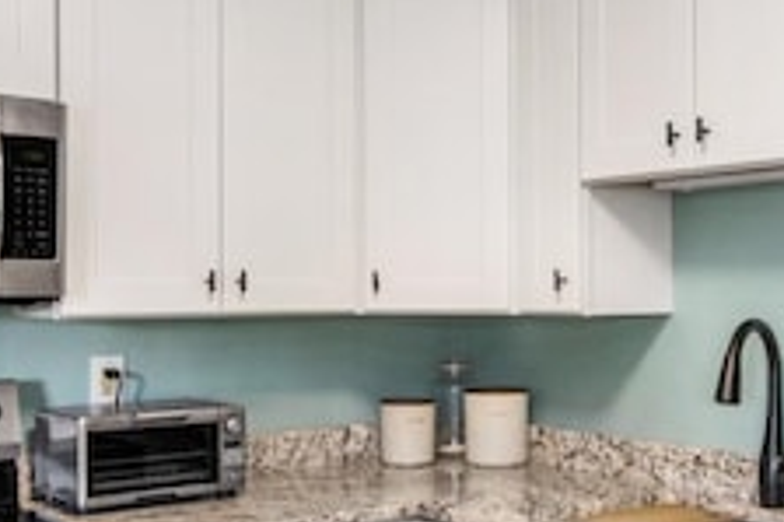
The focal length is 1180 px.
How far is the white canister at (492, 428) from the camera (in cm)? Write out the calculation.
Edge pixels: (496, 388), (496, 468)
Actual size ≈ 21.6 cm
Apparent size = 468 - 388 = 80 px
Depth = focal length · actual size / apparent size = 1180 · 21.6 / 80 = 318.6 cm
